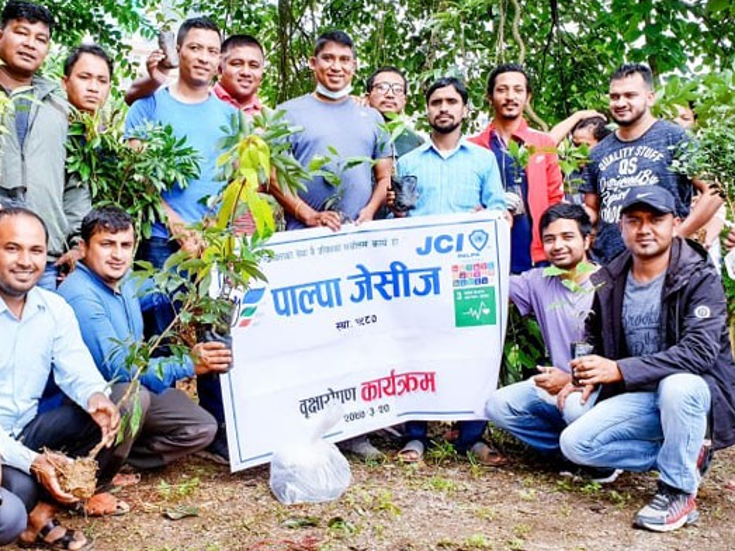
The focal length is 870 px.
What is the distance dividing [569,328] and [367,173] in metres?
1.28

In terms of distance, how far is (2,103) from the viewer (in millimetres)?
2267

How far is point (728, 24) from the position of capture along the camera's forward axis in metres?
5.64

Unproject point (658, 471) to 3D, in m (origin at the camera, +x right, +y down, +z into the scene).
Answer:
(1.29, 0.87, 3.97)

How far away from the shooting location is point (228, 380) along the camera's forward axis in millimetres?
3936

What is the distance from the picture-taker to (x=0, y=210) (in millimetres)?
3184

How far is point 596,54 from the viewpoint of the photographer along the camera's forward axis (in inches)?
305

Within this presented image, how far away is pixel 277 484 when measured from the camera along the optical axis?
3.75 metres

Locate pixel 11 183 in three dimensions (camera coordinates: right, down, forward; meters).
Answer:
(-1.50, -0.39, 3.58)

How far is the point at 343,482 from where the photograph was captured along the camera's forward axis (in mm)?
3742

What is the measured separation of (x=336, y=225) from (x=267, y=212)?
1.36 m

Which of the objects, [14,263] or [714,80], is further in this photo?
[714,80]

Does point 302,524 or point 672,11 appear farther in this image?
point 672,11

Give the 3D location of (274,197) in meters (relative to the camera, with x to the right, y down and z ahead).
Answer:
(-0.47, -0.40, 4.41)

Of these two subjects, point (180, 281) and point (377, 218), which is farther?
point (377, 218)

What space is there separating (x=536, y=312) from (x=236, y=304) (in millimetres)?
1628

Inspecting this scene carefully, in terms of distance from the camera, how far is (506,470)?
433 centimetres

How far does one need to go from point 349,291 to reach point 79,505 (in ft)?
5.38

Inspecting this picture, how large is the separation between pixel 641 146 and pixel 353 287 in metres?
1.62

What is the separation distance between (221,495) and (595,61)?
5.55m

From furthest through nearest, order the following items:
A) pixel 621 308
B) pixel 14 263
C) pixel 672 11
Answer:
pixel 672 11, pixel 621 308, pixel 14 263

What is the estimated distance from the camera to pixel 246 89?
4.67 metres

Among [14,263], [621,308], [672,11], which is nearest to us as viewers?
[14,263]
